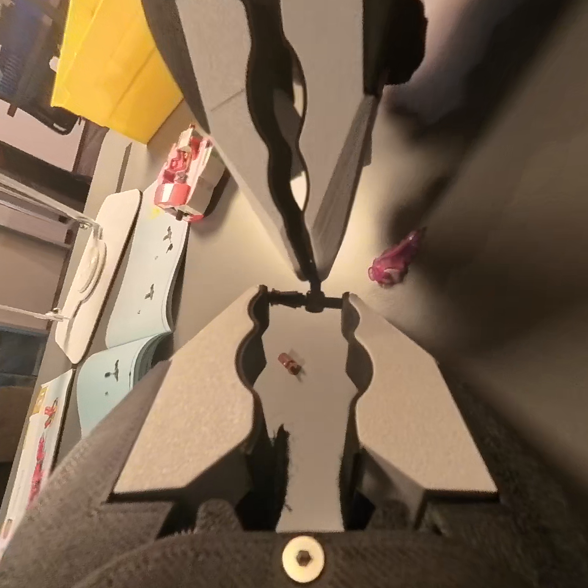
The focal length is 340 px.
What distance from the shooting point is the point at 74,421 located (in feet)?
1.210

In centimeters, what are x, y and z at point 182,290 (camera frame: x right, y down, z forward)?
(-9.3, -0.1, 29.2)

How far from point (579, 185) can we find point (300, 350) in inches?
5.16

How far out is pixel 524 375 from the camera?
4.23 inches

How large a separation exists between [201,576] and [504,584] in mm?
43

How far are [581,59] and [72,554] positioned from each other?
0.674ft

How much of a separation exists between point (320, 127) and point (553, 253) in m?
0.089

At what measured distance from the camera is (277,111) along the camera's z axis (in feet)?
0.483

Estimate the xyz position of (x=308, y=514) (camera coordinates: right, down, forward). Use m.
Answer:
(0.007, 0.099, 0.143)

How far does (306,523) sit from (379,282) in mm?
114

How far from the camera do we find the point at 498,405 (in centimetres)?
10.9

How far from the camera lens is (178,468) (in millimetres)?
65

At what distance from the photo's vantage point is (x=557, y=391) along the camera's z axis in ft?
0.328

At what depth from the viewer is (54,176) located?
261.6 cm

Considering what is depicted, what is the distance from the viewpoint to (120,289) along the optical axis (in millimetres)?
384

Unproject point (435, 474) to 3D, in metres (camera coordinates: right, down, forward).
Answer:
(0.027, 0.035, 0.062)

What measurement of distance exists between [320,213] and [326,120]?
0.028 metres

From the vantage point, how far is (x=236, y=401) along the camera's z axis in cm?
8.0
